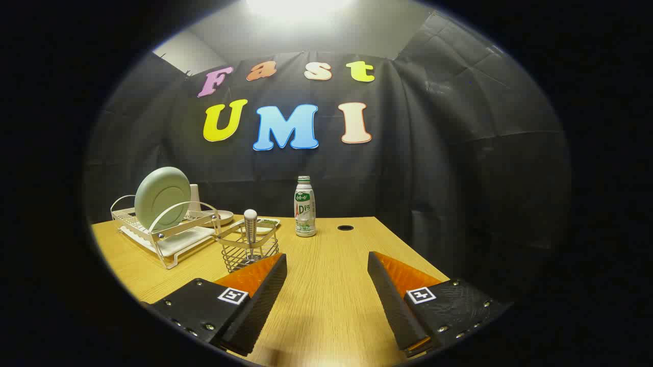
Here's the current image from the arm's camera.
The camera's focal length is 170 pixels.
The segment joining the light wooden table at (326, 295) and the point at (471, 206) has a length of 584 mm.
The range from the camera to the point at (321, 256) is 301 mm.
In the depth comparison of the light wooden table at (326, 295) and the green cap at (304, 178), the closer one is the light wooden table.
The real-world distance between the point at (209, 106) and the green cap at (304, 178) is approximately 1014 mm.
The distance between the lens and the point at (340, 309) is 140 mm.
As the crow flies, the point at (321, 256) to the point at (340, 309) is 164 mm.
